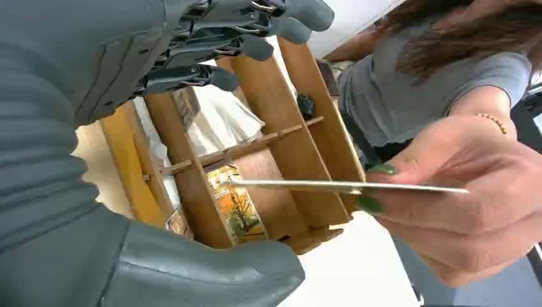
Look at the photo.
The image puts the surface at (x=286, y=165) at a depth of 14.6 in.
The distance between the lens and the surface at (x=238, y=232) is 12.2 in.
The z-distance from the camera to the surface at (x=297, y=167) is 14.2 in.
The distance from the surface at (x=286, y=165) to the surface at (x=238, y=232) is 4.4 in.
